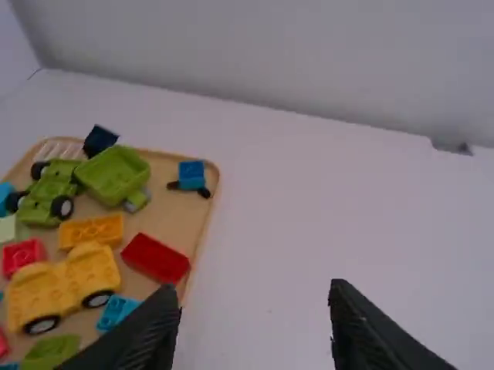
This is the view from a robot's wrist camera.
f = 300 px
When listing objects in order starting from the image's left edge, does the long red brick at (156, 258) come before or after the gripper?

Before

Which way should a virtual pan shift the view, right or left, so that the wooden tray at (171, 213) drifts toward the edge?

Right

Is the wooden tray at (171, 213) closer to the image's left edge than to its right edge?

Yes

